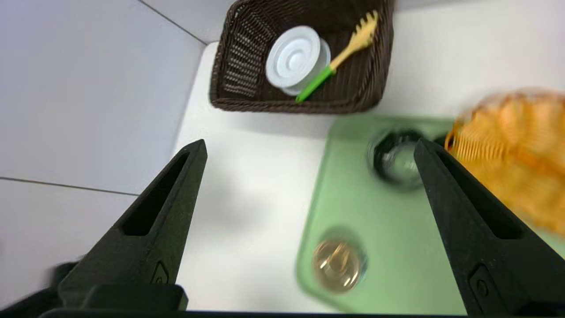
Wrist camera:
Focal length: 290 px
The surface at (419, 285) is how far from the camera?

0.331 m

Checking: how far is the surface at (240, 161) from my camera right now?

0.565 m

What's the depth of the surface at (108, 26) in this frame?

0.567 m

Judge whether the surface at (332, 271) lies more than 0.6 m away from the camera.

no

So which is further, the surface at (56, 179) or the surface at (473, 244)?

the surface at (56, 179)

depth from camera for the surface at (53, 241)

0.550 m

How far off is the surface at (419, 285) from the surface at (332, 271)?

0.101 m

